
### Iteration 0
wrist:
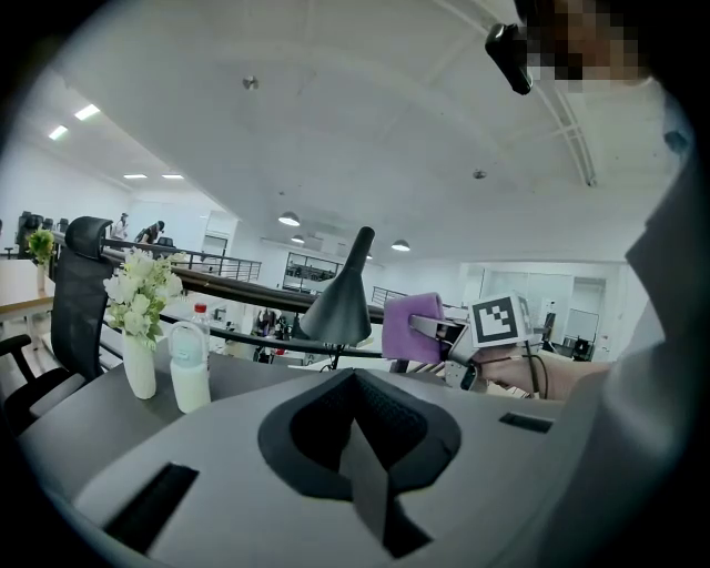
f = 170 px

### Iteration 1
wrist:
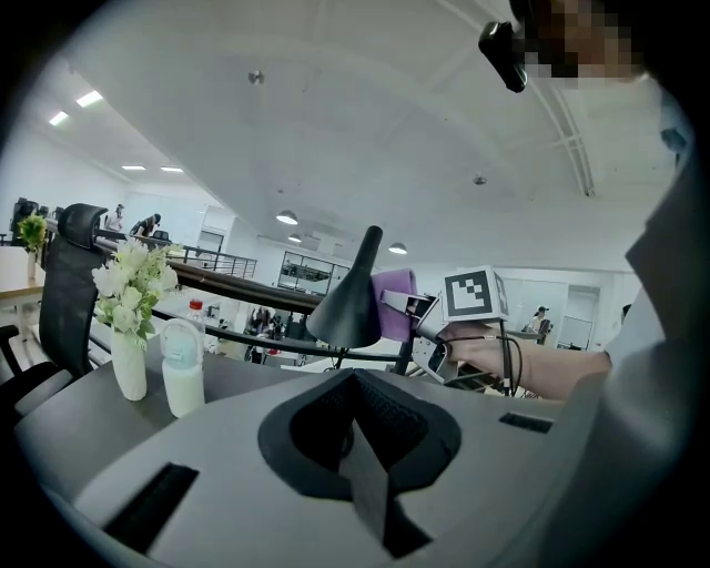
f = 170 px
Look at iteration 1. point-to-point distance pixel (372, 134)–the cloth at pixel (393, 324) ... 3.1 m.
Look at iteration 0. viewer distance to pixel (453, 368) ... 0.2 m.
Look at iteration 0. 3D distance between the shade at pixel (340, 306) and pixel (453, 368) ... 0.2 m.
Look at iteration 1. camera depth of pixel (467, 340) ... 0.2 m.
